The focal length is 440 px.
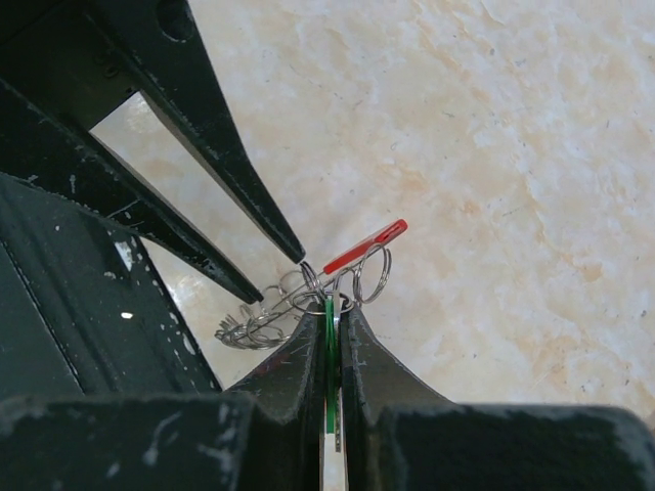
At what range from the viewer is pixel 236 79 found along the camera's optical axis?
0.30m

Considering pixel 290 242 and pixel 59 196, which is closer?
pixel 59 196

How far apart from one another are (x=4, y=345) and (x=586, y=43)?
1.536ft

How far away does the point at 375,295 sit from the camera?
0.974ft

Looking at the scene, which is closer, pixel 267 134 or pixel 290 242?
pixel 290 242

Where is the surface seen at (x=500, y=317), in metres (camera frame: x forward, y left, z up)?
(0.313, -0.125, -0.052)

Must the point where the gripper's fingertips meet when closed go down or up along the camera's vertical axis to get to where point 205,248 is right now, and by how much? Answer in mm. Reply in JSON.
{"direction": "up", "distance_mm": 21}

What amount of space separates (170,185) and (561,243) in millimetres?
284

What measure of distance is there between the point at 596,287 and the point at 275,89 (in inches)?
11.11

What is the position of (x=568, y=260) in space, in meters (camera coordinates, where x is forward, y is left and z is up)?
(0.331, -0.186, -0.011)

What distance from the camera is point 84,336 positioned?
0.26 m

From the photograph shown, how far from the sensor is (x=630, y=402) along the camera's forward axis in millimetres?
326

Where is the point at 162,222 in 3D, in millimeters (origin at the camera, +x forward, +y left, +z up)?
(115, 42, 6)

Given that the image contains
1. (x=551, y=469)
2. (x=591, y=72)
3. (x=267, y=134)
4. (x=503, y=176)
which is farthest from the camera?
(x=591, y=72)

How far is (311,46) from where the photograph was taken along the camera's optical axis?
0.31m

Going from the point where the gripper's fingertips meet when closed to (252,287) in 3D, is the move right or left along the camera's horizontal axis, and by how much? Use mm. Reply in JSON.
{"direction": "left", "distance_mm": 28}

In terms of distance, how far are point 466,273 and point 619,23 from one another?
10.67 inches

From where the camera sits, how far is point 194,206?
0.28 m

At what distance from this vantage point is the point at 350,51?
0.32 meters

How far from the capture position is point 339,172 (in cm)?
30.3

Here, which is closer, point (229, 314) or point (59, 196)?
point (59, 196)

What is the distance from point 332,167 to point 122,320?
16.2cm

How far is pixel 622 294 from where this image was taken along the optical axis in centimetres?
33.7

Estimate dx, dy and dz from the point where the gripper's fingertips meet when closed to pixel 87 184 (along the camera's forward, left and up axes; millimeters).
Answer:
(-47, 57, 35)

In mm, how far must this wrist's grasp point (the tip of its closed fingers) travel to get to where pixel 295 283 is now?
142

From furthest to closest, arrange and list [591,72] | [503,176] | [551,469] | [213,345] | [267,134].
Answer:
[591,72], [503,176], [267,134], [213,345], [551,469]

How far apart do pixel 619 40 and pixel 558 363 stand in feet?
0.93
